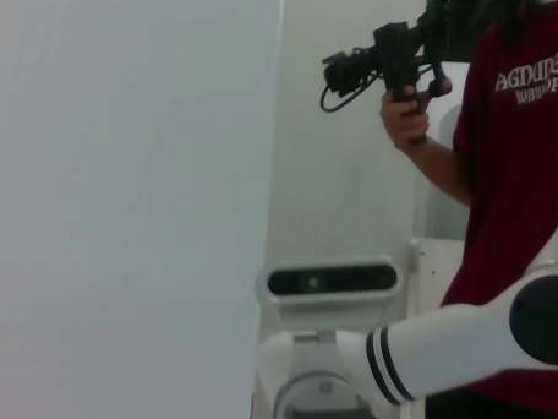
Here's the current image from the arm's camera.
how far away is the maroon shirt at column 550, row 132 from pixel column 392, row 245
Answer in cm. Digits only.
94.9

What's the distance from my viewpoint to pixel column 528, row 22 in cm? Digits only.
111.9

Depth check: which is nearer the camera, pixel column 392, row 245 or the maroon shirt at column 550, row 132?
maroon shirt at column 550, row 132

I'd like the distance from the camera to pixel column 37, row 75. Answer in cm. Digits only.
86.8

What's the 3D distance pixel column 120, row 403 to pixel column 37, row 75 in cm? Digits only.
39.6

